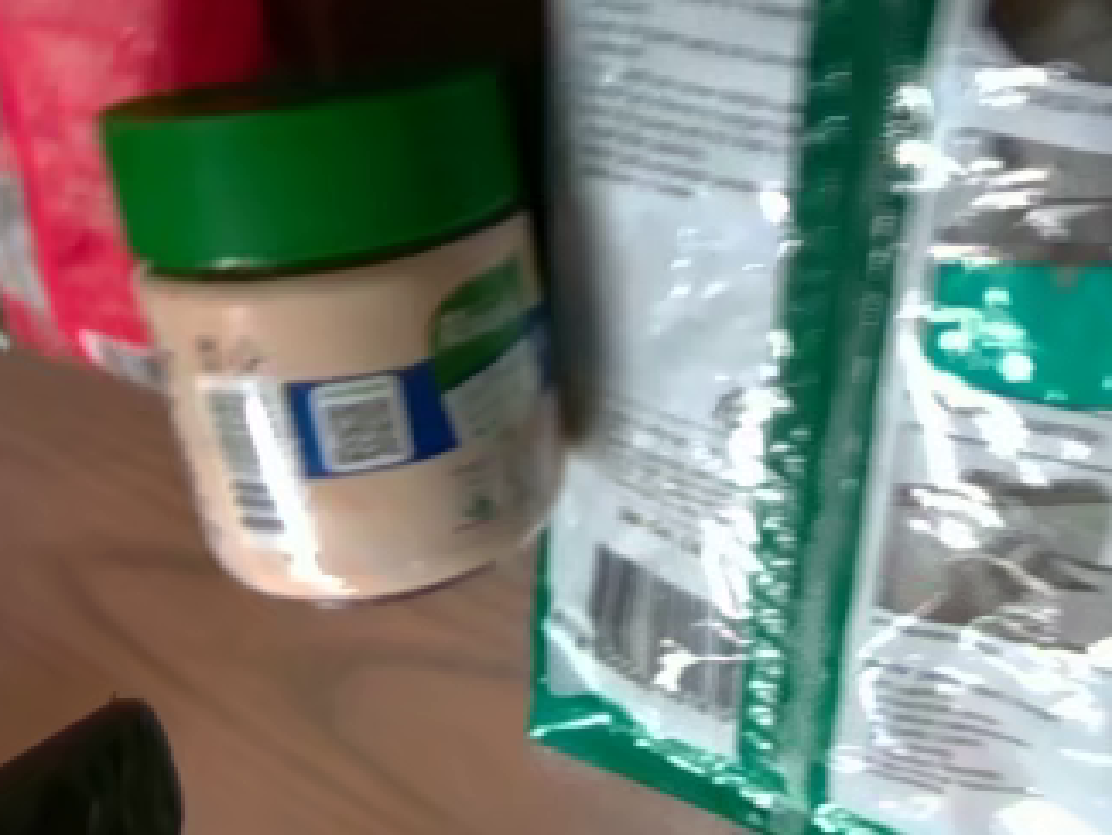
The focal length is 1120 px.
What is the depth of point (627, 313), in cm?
20.2
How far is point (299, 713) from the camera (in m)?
0.320
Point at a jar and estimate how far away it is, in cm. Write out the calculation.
Position in the image: (330, 234)
Opposite edges: (299, 99), (402, 591)
Apparent size = sqrt((402 - 299)^2 + (591 - 99)^2) = 503 px
Actual size: about 8.1 cm
Depth = focal length * actual size / apparent size = 1120 * 8.1 / 503 = 18.0 cm
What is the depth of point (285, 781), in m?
0.337
